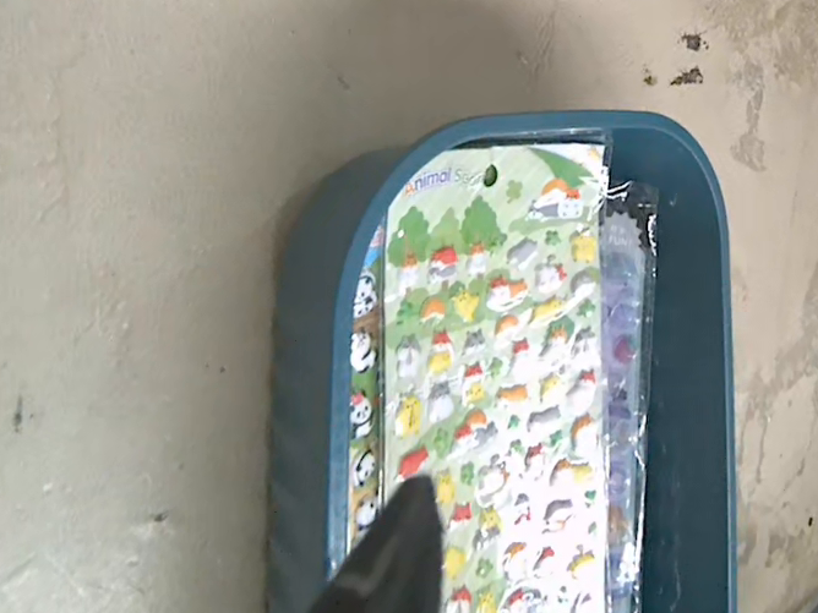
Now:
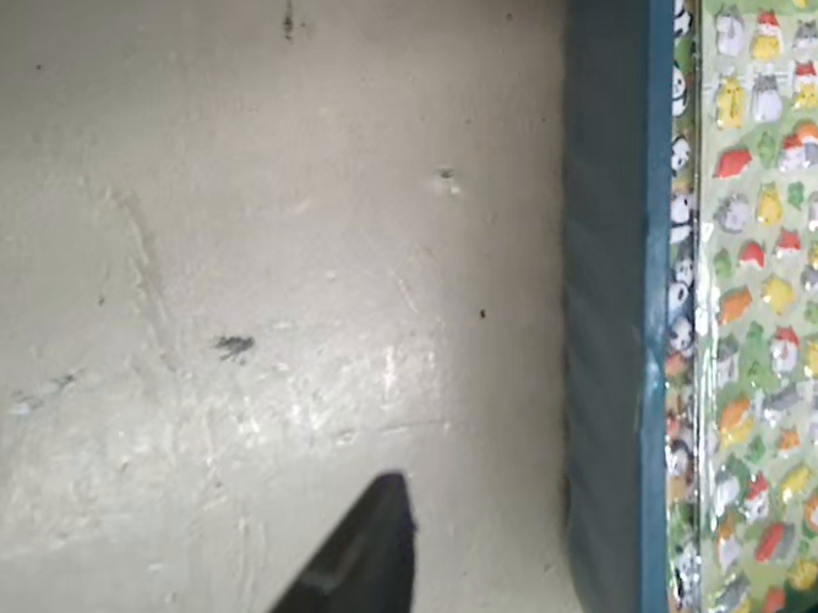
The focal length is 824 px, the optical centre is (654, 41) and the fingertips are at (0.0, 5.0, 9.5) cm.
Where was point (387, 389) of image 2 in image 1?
out of view
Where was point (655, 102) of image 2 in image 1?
[337, 437]
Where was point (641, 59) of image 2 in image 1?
[325, 406]
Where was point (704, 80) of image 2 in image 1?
[387, 401]
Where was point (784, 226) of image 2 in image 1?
[457, 502]
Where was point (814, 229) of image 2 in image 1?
[483, 498]
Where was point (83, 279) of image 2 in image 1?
out of view
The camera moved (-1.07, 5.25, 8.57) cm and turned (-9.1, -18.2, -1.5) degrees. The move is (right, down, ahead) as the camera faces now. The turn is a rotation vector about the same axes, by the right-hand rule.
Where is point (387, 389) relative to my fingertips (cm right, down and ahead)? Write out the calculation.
Same point in image 1: out of view, so can't triangulate
Depth ≈ 19.1 cm
Right of the camera ≈ -6.2 cm
Down from the camera ≈ 7.6 cm
From the fingertips = (right, down, depth) − fingertips = (-6.2, 7.6, 19.1) − (0.0, 5.0, 9.5) = (-6.2, 2.6, 9.6) cm
Would closing now pinch that exact spot? no
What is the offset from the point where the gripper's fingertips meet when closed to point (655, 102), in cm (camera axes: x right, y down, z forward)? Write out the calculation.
Same point in image 1: (337, 437)
Lens distortion: small, but non-square pixels can throw off triangulation
Depth ≈ 15.1 cm
Right of the camera = (x − centre x) × depth ÷ focal length = (655 − 654) × 15.1 ÷ 824 = 0.0 cm
Down from the camera = (y − centre y) × depth ÷ focal length = (102 − 41) × 15.1 ÷ 824 = 1.1 cm
From the fingertips = (right, down, depth) − fingertips = (0.0, 1.1, 15.1) − (0.0, 5.0, 9.5) = (0.0, -3.9, 5.6) cm
Would closing now pinch that exact spot? no
